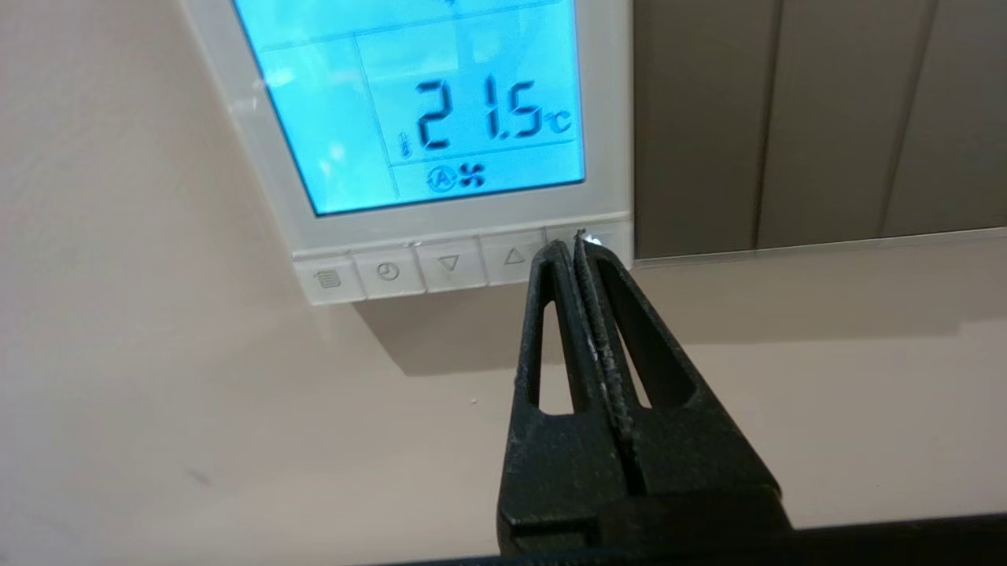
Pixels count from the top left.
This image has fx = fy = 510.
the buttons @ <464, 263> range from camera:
13.1 centimetres
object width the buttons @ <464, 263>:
1.6 centimetres
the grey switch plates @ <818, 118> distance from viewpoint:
11.1 centimetres
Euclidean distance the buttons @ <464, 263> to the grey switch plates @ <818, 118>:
8.9 centimetres
